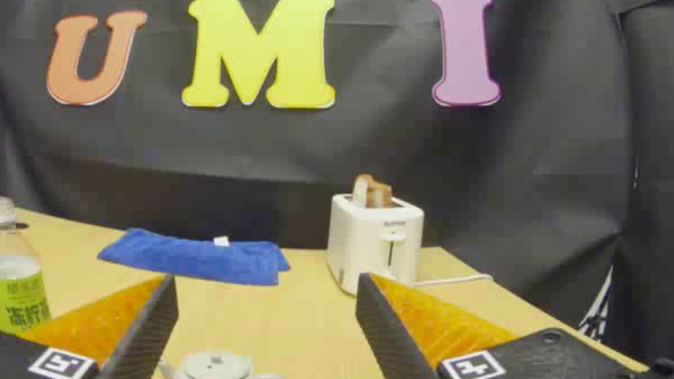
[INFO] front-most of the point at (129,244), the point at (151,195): the point at (129,244)
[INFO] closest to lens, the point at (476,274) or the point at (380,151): the point at (476,274)
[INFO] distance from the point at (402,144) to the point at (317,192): 21.7 cm
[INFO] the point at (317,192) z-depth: 78.6 cm
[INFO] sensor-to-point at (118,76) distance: 75.4 cm
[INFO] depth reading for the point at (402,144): 75.9 cm
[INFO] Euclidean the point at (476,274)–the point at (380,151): 35.8 cm
